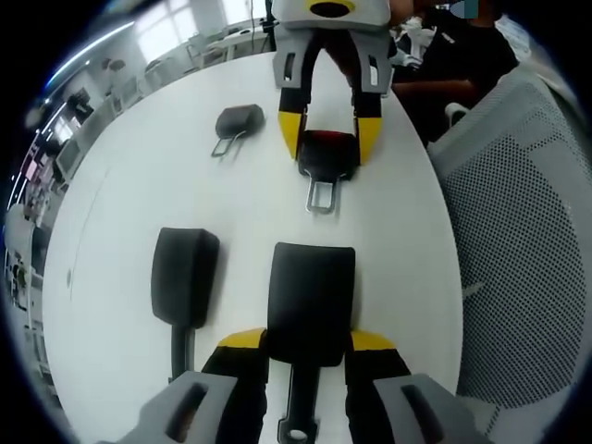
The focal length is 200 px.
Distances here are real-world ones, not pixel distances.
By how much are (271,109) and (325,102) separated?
74mm

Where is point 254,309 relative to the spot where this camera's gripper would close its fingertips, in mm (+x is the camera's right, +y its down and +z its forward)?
(-39, -6, 16)

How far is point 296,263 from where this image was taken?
0.120 m

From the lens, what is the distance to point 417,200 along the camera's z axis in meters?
0.159

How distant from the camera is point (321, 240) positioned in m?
0.149

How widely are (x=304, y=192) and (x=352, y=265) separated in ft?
0.262

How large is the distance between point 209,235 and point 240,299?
0.053m

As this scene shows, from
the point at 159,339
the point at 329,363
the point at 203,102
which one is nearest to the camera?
the point at 329,363

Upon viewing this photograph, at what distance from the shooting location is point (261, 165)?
7.16 inches

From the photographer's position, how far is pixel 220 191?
0.173 m

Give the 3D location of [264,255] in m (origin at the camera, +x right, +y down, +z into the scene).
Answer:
(-0.030, 0.015, 0.147)

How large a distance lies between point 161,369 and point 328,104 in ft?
1.164

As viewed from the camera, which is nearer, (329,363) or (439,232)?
(329,363)

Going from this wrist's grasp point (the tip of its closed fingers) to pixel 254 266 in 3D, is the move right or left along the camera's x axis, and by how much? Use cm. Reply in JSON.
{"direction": "left", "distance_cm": 4.0}

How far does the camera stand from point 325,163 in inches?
6.11

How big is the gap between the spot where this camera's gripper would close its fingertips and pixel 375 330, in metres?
0.048

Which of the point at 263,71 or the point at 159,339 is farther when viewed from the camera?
the point at 263,71

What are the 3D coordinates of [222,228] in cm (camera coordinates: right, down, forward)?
(-6.9, -0.7, 15.7)

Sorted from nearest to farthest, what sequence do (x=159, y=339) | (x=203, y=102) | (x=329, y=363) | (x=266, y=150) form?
(x=329, y=363) → (x=159, y=339) → (x=266, y=150) → (x=203, y=102)

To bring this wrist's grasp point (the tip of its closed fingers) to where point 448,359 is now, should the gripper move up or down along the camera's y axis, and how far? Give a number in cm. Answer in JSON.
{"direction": "down", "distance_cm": 4.3}

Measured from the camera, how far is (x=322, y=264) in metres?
0.117

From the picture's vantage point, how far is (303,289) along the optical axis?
11.4 cm

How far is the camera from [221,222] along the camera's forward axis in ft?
0.524

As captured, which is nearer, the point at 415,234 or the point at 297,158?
the point at 415,234

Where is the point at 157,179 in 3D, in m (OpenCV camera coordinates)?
(-0.183, -0.070, 0.190)

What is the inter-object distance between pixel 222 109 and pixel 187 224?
7.76 inches

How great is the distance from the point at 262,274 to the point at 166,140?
0.266 m
